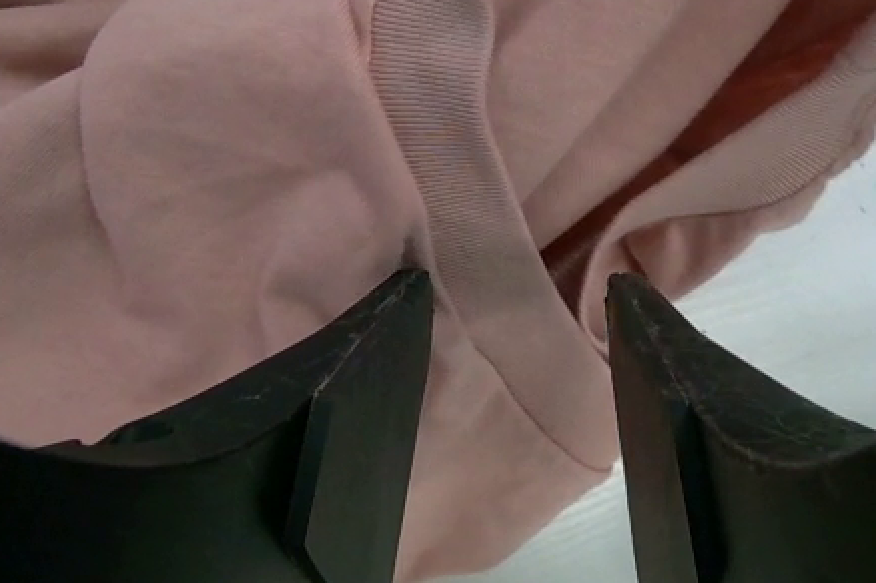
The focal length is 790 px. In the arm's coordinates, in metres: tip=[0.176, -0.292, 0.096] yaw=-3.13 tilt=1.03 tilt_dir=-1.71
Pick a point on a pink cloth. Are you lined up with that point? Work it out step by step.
Pink cloth: at (546, 31)
Where the gripper would land if lowered vertically: (514, 286)
Offset right in the picture ≈ 0.000 m
Offset up in the picture ≈ 0.041 m
Picture right, in the arm's axes = (cos(yaw), sin(yaw)) = (cos(-3.13), sin(-3.13)) = (-1.000, -0.012)
Picture up, in the arm's axes = (-sin(yaw), cos(yaw)) = (0.012, -1.000)
Move = offset right × picture right + offset up × picture up = 0.000 × (-1.000, -0.012) + 0.041 × (0.012, -1.000) = (0.000, -0.041) m
Goal = tip + move = (0.176, -0.292) + (0.000, -0.041) = (0.176, -0.333) m
Distance to move = √(0.000² + (-0.041)²) = 0.041 m
Lined up (within 0.02 m)? 0.041 ≥ 0.02, so no
